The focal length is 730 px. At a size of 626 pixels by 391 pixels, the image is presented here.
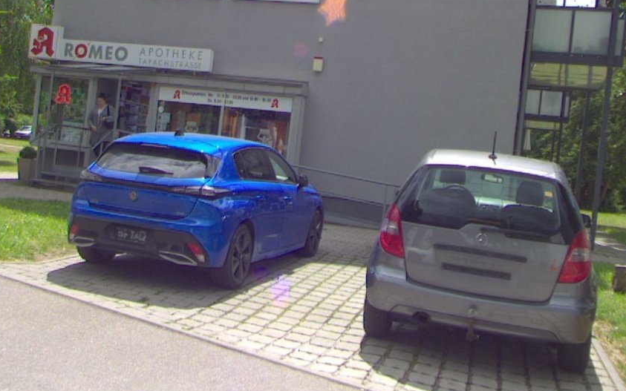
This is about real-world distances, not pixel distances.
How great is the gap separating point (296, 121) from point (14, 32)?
11.9 metres

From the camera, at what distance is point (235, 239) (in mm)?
7096

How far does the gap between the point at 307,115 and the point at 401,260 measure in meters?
11.0

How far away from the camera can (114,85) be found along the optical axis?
18118 mm

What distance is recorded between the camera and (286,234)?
8497mm

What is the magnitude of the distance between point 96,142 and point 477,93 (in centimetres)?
860

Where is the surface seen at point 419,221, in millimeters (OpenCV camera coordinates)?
(810, 189, 5675)

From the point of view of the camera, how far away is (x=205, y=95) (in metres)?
16.7

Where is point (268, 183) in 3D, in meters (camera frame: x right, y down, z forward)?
(-0.50, -0.13, 8.10)

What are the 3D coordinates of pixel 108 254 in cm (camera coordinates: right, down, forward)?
(-222, 62, 784)

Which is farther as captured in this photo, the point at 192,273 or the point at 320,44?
the point at 320,44

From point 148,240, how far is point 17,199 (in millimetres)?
6287

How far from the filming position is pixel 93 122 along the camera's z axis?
1664cm

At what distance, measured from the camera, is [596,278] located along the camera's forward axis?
17.7ft

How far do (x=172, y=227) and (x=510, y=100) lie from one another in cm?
1048

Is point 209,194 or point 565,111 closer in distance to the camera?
point 209,194

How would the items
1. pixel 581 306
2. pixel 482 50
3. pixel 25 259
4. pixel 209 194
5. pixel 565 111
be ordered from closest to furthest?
pixel 581 306 < pixel 209 194 < pixel 25 259 < pixel 482 50 < pixel 565 111

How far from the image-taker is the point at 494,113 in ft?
50.8

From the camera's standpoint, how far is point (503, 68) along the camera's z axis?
15.5m

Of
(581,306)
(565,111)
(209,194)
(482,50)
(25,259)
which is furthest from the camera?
(565,111)

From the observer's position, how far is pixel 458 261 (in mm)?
5620

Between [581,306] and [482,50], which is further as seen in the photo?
[482,50]

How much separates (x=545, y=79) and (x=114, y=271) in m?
13.4
